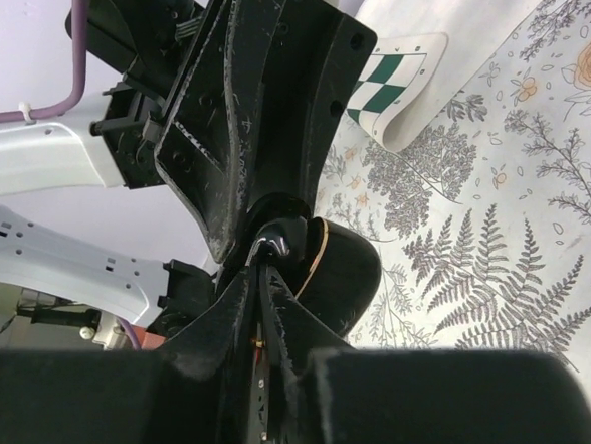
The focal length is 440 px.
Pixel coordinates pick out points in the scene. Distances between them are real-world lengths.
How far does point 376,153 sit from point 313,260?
1.127ft

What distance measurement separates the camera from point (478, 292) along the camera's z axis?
0.307m

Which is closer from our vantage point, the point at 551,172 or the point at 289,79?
the point at 289,79

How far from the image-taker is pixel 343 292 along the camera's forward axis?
14.7 cm

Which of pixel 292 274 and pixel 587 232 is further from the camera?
pixel 587 232

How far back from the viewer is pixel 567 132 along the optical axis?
0.944 ft

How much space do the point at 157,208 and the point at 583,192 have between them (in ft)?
2.175

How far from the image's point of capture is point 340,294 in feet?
0.481

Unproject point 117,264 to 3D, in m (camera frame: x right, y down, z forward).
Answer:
(-0.192, 0.046, 0.454)

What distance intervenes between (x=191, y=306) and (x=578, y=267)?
1.181 ft

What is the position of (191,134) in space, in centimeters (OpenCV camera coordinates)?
(-4.8, -4.0, 19.7)

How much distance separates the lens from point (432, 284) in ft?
1.127

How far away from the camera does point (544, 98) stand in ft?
1.016

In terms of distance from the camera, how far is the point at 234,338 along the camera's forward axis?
84 mm

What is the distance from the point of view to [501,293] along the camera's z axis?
292 millimetres

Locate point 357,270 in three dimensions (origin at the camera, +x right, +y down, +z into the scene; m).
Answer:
(0.020, 0.016, 0.145)

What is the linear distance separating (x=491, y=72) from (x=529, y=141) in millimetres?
80

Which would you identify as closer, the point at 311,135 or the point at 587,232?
the point at 311,135

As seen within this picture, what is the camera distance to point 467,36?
15.56 inches

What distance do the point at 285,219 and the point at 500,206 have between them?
214 millimetres

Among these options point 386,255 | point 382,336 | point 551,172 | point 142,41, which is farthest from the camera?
point 386,255

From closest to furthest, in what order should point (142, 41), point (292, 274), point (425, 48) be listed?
point (292, 274), point (142, 41), point (425, 48)

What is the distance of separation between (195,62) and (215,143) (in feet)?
0.122
